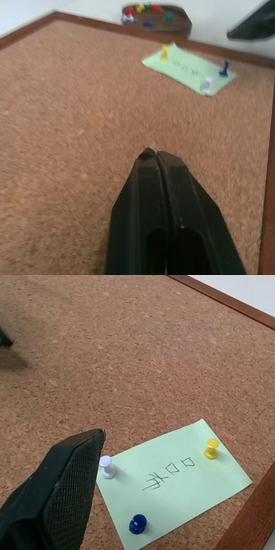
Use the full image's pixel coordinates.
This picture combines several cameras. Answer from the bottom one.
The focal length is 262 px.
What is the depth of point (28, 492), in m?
0.061
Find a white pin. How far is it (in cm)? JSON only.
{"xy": [107, 467], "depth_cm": 13.8}
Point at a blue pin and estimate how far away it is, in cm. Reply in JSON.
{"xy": [137, 524], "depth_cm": 12.0}
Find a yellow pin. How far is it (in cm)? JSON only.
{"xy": [211, 447], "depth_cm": 14.6}
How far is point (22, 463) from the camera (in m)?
0.139
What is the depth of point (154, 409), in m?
0.172
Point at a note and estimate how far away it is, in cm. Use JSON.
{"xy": [175, 483], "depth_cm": 14.1}
